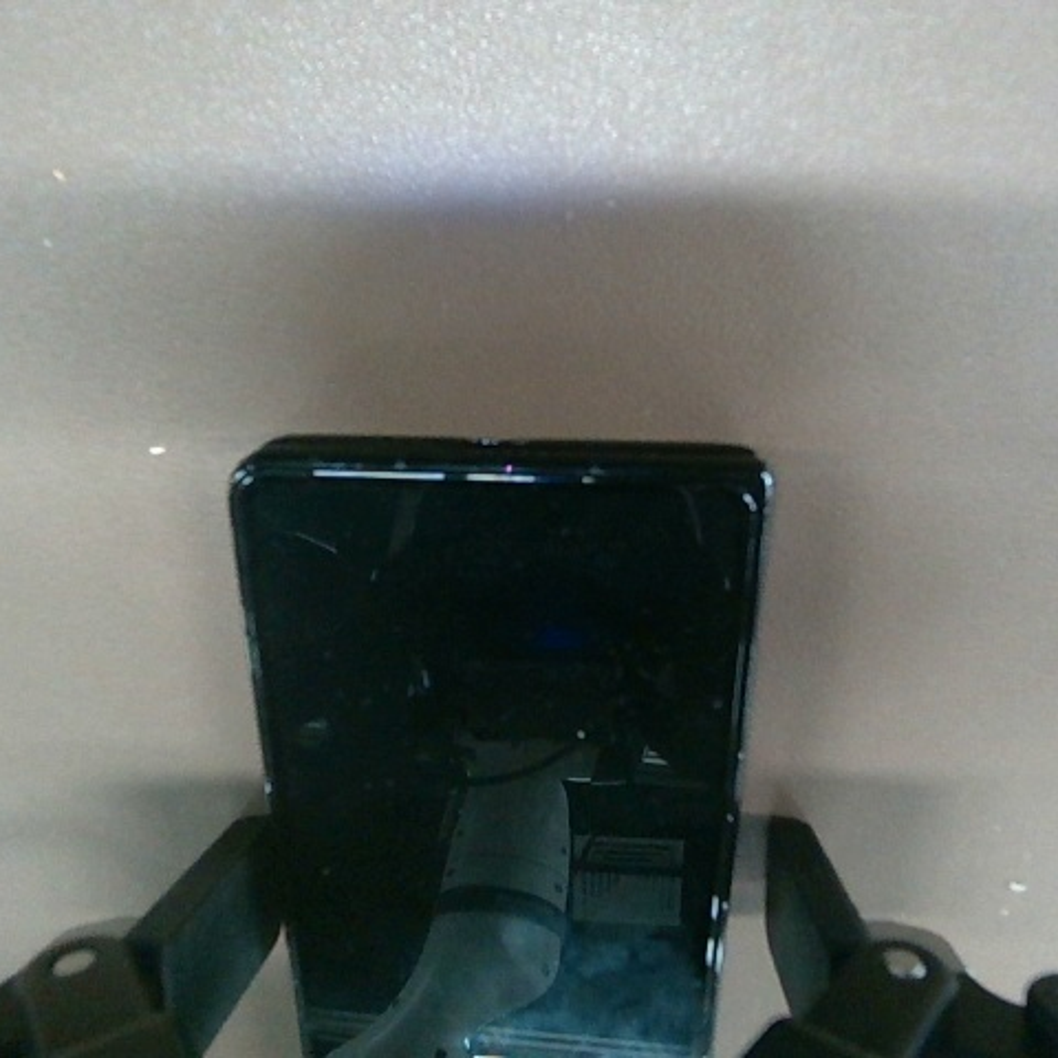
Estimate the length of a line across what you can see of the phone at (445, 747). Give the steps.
Physical size ≈ 6.9 cm
Edge pixels: (263, 747), (741, 747)
Size in the image = 741 − 263 = 478 px
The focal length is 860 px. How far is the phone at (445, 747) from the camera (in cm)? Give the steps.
Distance from the camera = focal length × physical size / size in the image = 860 × 6.9 / 478 = 12.4 cm
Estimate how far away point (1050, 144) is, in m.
0.104
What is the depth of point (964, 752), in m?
0.137
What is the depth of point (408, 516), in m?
0.111
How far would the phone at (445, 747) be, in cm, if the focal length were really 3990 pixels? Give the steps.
Distance from the camera = focal length × physical size / size in the image = 3990 × 6.9 / 478 = 57.6 cm
